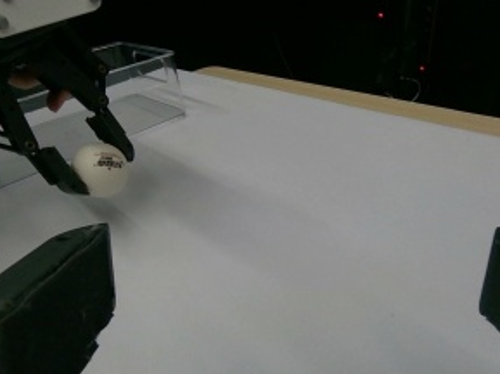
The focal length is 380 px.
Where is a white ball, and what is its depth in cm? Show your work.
Pixel: (99, 165)
Edges: (88, 146), (117, 191)
Size in the image = √((117 - 88)² + (191 - 146)²) = 54 px
Actual size ≈ 3.7 cm
Distance from the camera = focal length × actual size / size in the image = 380 × 3.7 / 54 = 26.0 cm
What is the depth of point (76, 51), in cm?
26.4
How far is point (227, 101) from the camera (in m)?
0.514
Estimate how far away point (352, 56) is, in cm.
131.0
